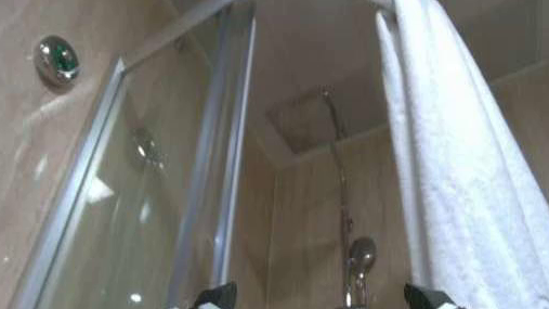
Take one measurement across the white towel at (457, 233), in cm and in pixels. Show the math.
True size: about 21.9 cm
Opposite edges: (412, 257), (540, 191)
Size in pixels = sqrt((540 - 412)^2 + (257 - 191)^2) = 144 px
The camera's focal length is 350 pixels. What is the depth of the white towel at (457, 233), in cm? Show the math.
Distance from the camera = focal length * true size / size in pixels = 350 * 21.9 / 144 = 53.2 cm
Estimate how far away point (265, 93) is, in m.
1.439
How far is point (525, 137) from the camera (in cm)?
126.3
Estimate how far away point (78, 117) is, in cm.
86.1
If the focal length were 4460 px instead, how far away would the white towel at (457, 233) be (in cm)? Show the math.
Distance from the camera = focal length * true size / size in pixels = 4460 * 21.9 / 144 = 678.3 cm
